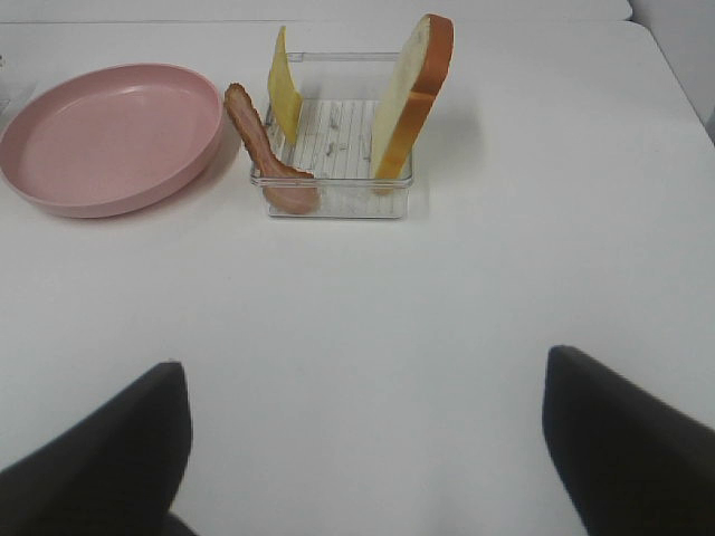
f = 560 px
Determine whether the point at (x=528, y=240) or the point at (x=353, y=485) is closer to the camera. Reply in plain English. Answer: The point at (x=353, y=485) is closer.
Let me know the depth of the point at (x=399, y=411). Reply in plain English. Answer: Looks like 0.367 m.
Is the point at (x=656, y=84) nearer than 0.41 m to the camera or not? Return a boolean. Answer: false
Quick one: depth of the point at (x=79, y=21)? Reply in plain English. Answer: Looks like 0.707 m.
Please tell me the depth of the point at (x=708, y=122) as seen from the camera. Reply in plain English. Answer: 0.538 m from the camera.
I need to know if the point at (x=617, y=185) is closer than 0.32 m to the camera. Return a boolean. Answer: false
